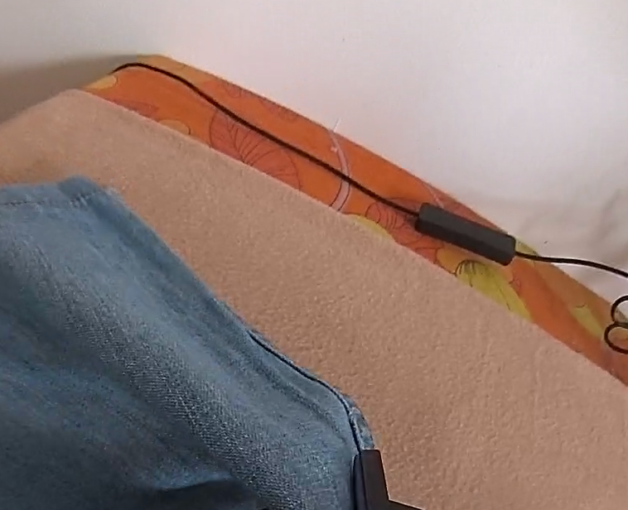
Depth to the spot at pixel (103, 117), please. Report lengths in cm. Maybe 29.6cm.
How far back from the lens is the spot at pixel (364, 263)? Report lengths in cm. Maybe 28.3cm.
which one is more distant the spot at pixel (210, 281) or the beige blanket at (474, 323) the beige blanket at (474, 323)
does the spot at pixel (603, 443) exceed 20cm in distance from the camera Yes.
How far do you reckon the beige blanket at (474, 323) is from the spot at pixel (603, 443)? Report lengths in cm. Around 11.4cm.
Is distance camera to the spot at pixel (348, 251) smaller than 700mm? Yes.
